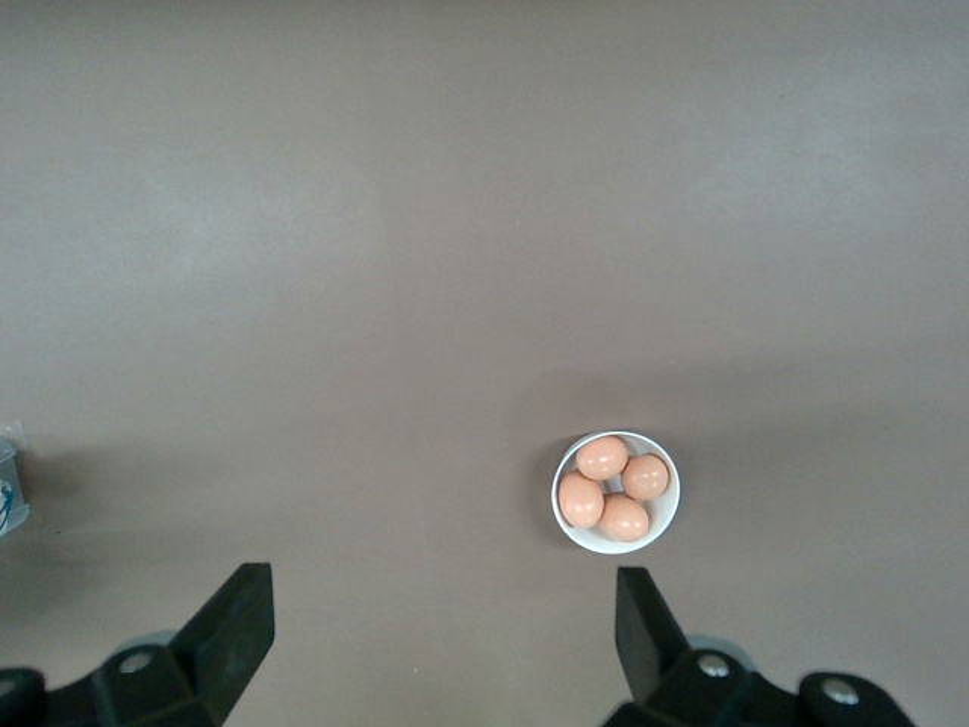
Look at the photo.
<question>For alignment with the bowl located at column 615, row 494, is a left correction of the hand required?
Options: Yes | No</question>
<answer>No</answer>
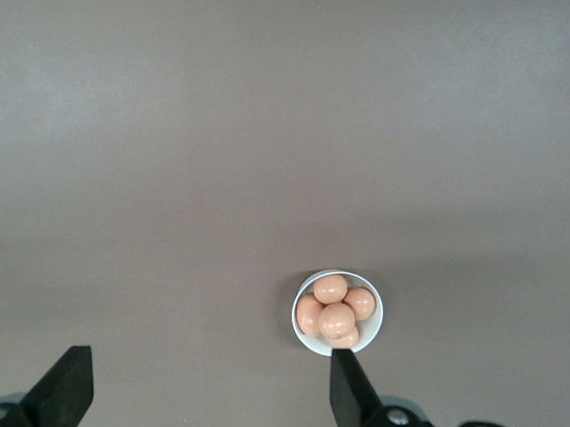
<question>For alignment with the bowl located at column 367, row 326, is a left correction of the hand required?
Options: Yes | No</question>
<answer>No</answer>
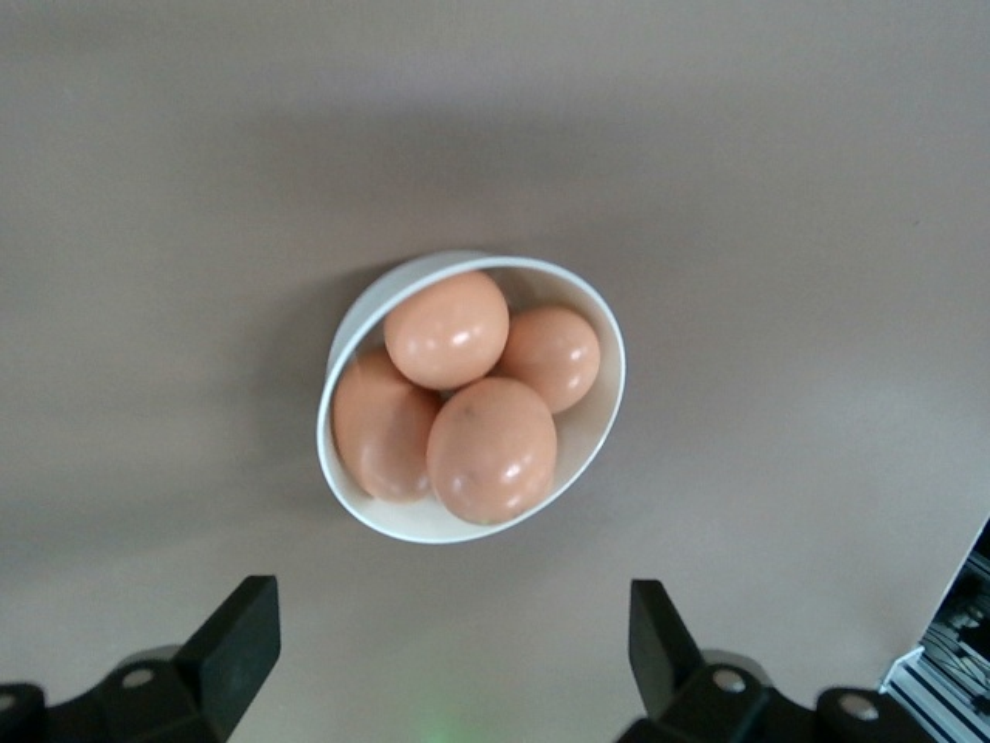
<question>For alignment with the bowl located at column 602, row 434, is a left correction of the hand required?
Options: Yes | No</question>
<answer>No</answer>
